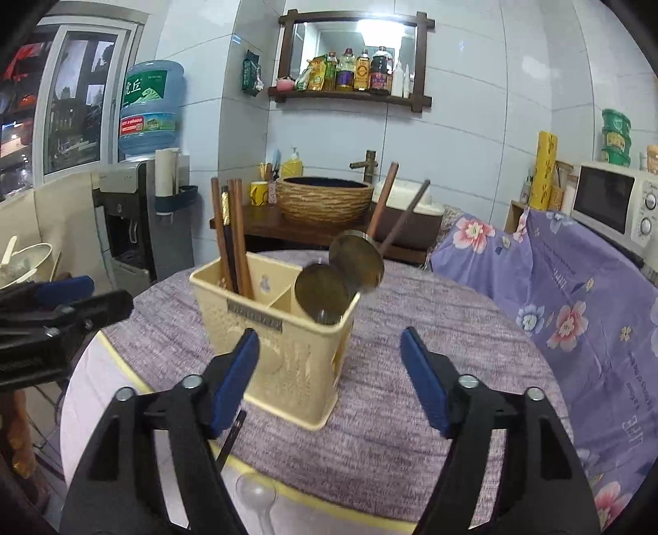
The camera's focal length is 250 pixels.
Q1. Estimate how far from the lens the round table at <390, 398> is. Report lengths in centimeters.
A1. Approx. 27.3 centimeters.

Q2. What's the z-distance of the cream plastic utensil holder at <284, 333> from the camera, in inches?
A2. Approx. 6.9 inches.

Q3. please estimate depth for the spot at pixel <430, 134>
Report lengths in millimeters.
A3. Approx. 989 millimeters.

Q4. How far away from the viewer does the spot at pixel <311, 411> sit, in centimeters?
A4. Approx. 21.7 centimeters.

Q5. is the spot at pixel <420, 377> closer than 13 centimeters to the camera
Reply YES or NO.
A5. YES.

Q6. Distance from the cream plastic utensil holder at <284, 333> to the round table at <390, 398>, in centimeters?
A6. Approx. 18.4 centimeters.

